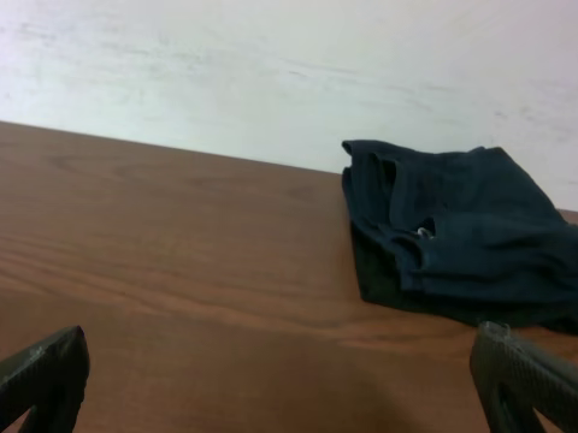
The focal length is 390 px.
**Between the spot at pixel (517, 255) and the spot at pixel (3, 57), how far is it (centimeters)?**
72 centimetres

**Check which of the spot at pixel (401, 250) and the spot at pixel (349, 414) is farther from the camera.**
the spot at pixel (401, 250)

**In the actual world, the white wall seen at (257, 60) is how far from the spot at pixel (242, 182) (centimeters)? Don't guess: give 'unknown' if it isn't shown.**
17 centimetres

